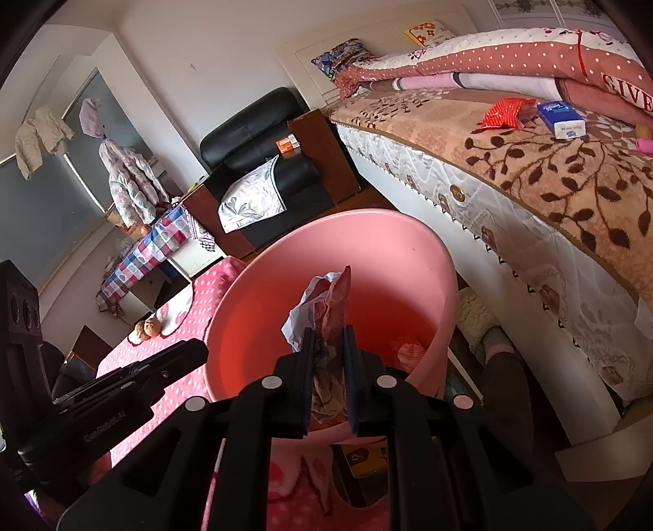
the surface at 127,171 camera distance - 50 in.
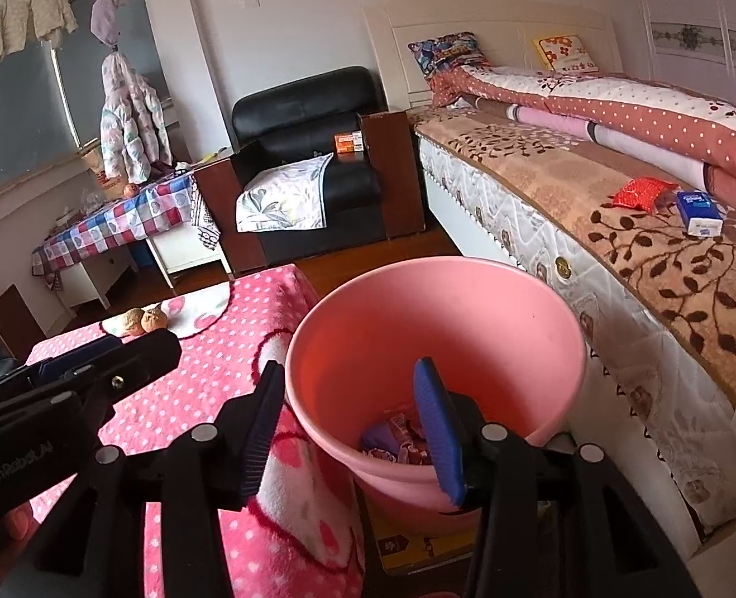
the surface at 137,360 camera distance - 4 in.
